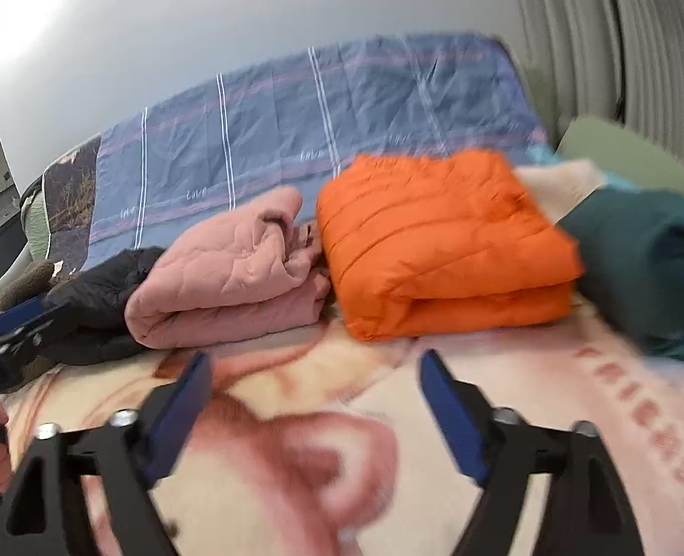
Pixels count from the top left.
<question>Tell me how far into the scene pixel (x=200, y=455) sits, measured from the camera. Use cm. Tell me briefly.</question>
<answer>19.0 centimeters.</answer>
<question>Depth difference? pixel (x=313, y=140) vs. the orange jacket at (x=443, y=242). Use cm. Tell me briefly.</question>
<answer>Estimated 58.4 centimeters.</answer>
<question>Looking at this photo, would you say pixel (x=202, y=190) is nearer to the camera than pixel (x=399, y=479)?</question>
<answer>no</answer>
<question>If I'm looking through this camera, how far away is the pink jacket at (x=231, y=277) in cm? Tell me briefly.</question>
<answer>Around 28.1 centimeters.</answer>
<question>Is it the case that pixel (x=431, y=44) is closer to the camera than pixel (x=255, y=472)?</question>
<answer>no</answer>
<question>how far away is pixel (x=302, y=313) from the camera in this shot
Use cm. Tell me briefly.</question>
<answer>Its depth is about 30.0 centimeters.</answer>
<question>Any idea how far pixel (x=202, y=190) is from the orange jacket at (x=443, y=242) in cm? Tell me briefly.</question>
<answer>approx 81.0 centimeters</answer>
